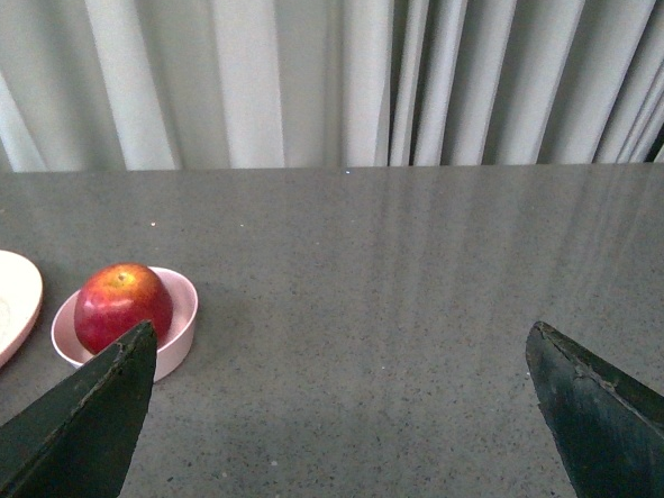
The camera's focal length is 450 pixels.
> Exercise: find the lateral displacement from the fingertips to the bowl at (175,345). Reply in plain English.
My estimate is 115 mm left.
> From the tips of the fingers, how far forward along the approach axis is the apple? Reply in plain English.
207 mm more.
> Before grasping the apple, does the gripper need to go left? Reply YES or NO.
YES
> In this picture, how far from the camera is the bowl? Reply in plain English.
Maybe 369 mm.
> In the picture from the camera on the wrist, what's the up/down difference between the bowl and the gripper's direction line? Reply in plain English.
Move 195 mm down.
